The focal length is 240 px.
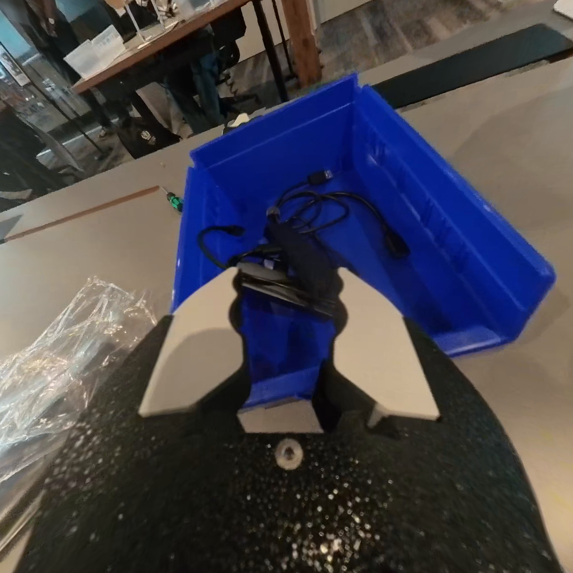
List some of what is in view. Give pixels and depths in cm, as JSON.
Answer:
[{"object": "grey table", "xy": [92, 254], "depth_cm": 45.5}, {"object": "black usb hub", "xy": [305, 263], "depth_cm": 21.9}, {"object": "green-handled screwdriver", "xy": [173, 201], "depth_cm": 41.9}, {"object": "blue bin", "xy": [483, 248], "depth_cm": 14.4}]

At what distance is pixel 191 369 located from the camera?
0.235ft

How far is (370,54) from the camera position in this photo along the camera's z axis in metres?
1.987

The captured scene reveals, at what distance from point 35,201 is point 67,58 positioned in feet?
4.133

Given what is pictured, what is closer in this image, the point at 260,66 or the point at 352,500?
the point at 352,500

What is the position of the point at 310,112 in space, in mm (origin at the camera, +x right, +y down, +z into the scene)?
(29, -205, 282)

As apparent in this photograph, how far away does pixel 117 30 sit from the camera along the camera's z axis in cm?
141.8

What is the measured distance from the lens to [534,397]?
0.548 feet

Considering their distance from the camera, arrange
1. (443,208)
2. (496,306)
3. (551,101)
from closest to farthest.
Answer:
(496,306) < (443,208) < (551,101)

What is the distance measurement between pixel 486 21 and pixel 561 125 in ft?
7.985

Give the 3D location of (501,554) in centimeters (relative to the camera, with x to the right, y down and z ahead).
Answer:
(3.4, 4.2, 3.8)

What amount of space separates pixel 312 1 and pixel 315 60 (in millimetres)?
1395

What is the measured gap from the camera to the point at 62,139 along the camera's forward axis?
3722mm

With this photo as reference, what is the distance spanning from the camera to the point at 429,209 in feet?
0.608

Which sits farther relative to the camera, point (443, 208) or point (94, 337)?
point (94, 337)

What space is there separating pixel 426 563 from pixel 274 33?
406.0 centimetres

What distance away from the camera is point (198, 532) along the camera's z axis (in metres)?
0.040

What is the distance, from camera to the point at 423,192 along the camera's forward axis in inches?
7.44
